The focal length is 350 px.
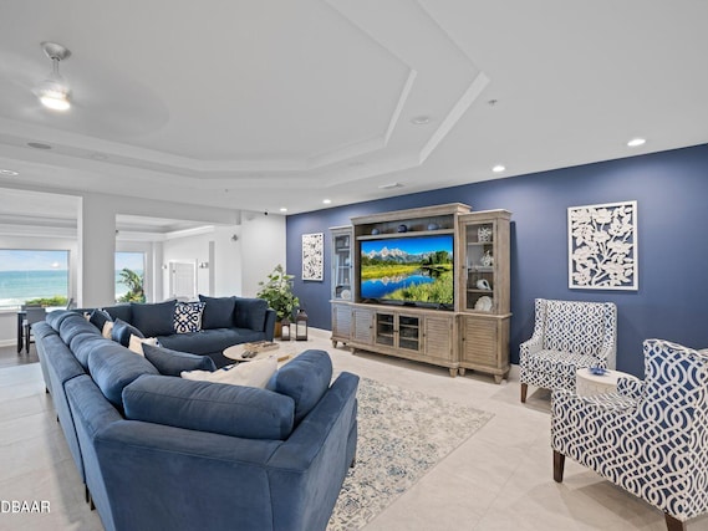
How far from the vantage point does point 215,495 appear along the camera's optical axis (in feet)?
4.07

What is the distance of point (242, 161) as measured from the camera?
4589 millimetres

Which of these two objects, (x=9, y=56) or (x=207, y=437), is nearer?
(x=207, y=437)

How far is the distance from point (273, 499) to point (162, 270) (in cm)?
1024

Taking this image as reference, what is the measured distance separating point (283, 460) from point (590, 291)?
12.9 ft

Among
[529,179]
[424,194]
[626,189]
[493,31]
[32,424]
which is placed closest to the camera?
[493,31]

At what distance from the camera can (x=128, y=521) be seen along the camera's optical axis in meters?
1.37

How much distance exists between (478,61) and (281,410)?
2.10 m

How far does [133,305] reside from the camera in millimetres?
4522

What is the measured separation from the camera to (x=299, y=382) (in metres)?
1.57

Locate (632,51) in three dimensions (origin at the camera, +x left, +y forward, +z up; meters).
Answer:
(-1.51, 1.93, 1.16)

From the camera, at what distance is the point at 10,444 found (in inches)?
103

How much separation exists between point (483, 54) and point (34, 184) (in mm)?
5565

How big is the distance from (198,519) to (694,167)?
467 centimetres

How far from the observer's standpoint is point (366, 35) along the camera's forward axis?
2.09 m

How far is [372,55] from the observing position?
2279mm

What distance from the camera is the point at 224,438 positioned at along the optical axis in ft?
4.29

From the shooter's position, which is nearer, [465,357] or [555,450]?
[555,450]

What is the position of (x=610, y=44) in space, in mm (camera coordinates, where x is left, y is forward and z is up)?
(-1345, 1866, 1164)

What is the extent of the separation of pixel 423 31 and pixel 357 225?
3.89m

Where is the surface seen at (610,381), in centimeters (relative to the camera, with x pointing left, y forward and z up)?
(-201, 278, -91)

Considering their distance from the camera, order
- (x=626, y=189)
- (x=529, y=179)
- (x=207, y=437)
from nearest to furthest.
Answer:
(x=207, y=437)
(x=626, y=189)
(x=529, y=179)

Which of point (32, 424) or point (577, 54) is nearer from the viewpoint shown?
point (577, 54)
